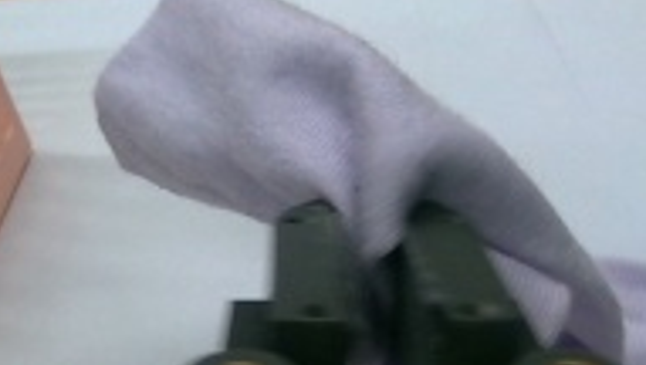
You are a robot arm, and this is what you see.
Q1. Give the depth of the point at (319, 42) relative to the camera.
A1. Measured from the camera, the point at (319, 42) is 11.9 cm away.

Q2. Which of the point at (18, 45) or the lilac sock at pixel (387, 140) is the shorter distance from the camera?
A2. Of the point at (18, 45) and the lilac sock at pixel (387, 140), the camera is closer to the lilac sock at pixel (387, 140).

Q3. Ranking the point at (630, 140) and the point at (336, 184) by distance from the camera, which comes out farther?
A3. Of the point at (630, 140) and the point at (336, 184), the camera is farther from the point at (630, 140).

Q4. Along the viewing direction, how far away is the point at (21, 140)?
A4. In this image, the depth of the point at (21, 140) is roughly 26.2 cm.

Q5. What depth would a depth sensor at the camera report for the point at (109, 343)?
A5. The camera is separated from the point at (109, 343) by 20.6 cm.

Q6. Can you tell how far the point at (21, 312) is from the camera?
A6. From where the picture was taken, the point at (21, 312) is about 21.8 cm away.

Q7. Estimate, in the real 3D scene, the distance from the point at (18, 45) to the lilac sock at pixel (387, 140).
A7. The point at (18, 45) and the lilac sock at pixel (387, 140) are 27.7 cm apart.

